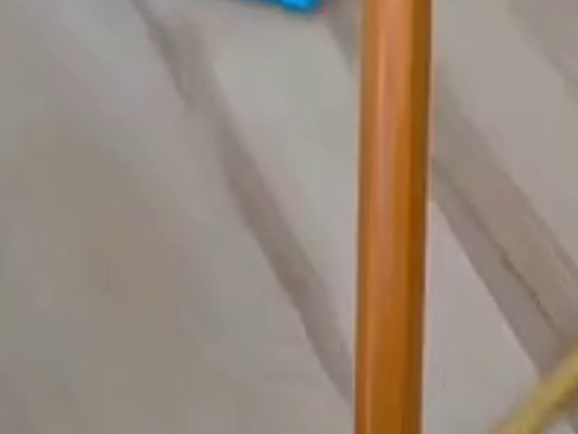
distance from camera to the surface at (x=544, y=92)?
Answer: 25.4 cm
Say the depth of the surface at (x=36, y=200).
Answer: 27.6 cm
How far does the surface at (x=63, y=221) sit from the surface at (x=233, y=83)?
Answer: 6.2 cm
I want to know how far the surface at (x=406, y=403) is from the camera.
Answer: 9.6 cm
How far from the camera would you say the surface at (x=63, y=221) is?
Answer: 27.2 cm
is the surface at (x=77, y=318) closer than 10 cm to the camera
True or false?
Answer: false
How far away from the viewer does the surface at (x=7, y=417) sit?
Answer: 25.4 cm
